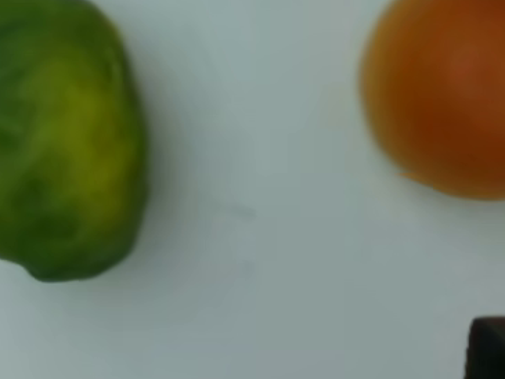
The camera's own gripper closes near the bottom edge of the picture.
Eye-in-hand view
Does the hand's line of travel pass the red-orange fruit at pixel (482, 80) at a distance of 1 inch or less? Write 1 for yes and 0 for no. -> 0
